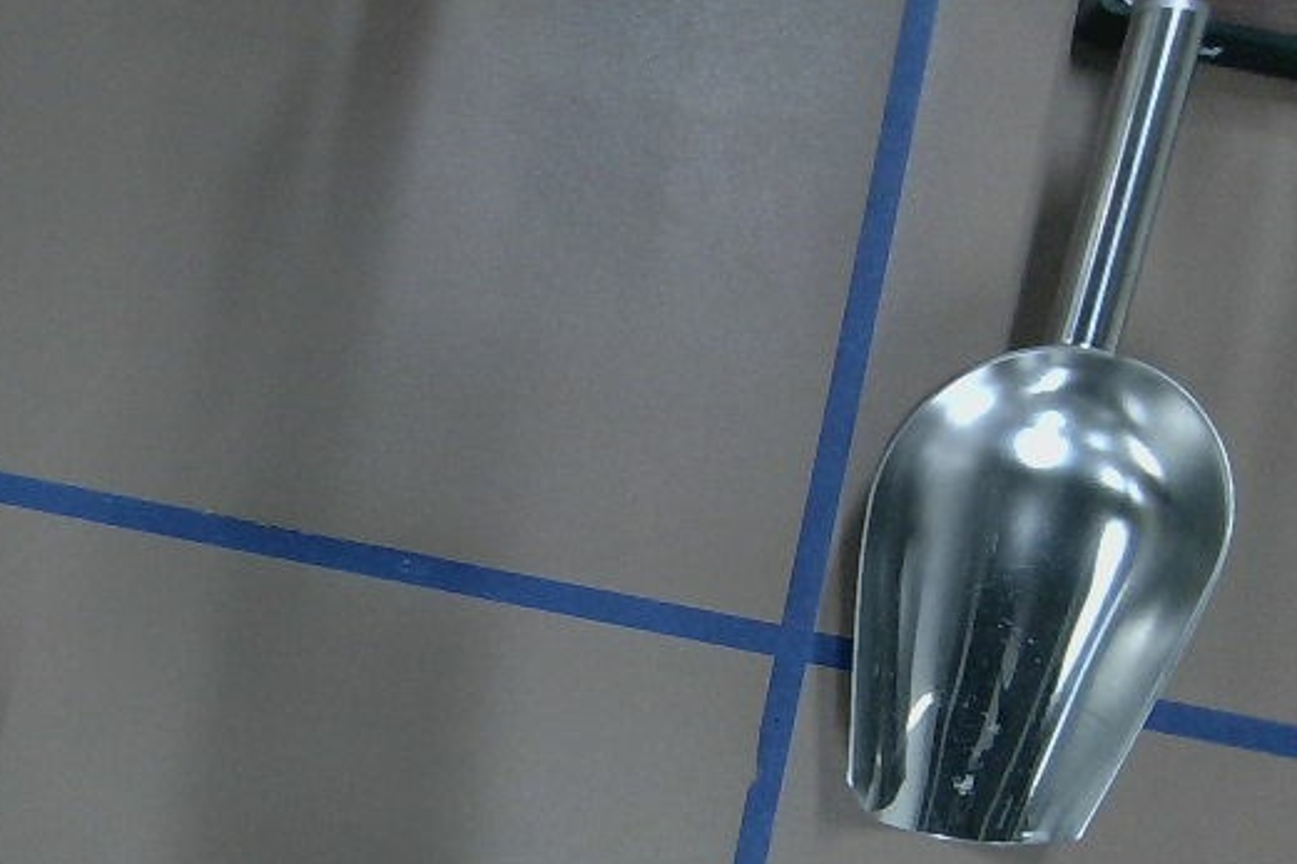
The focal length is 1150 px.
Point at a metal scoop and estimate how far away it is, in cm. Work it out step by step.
Pixel: (1039, 601)
Edges: (962, 373), (1234, 509)
Apparent size = sqrt((1234 - 962)^2 + (509 - 373)^2) = 304 px
Physical size ≈ 8.1 cm
Depth = focal length * physical size / apparent size = 1150 * 8.1 / 304 = 30.6 cm
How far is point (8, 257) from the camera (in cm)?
36.8
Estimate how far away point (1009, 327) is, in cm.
35.8
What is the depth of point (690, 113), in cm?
36.0
